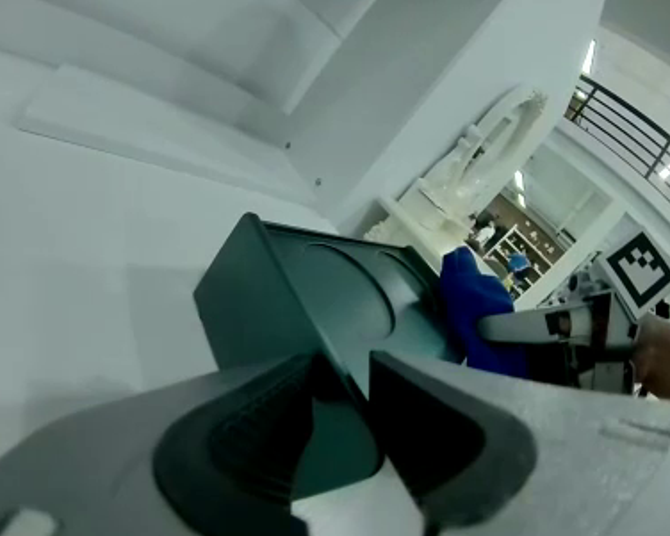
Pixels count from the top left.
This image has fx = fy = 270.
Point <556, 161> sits 266 cm from the camera.
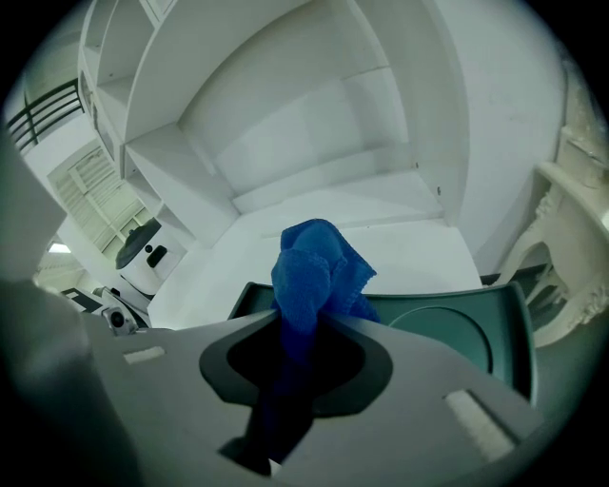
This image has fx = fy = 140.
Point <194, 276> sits 42 cm from the camera.
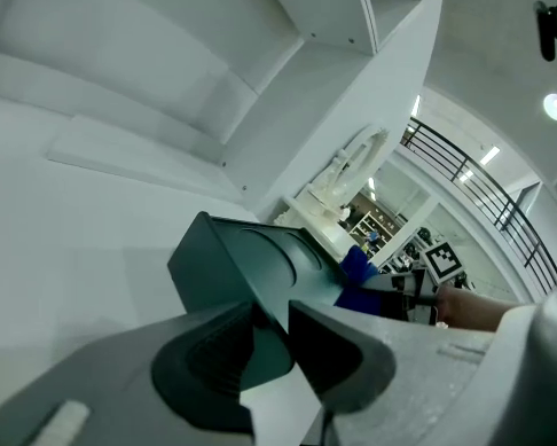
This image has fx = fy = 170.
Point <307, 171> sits 98 cm from the camera.
